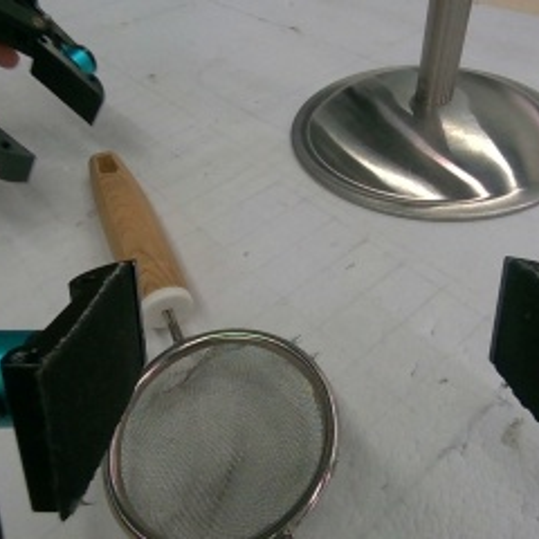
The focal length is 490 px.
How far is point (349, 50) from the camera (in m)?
0.341
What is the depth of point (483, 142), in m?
0.237
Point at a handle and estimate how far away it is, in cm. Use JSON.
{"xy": [140, 236], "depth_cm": 19.3}
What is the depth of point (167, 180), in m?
0.253
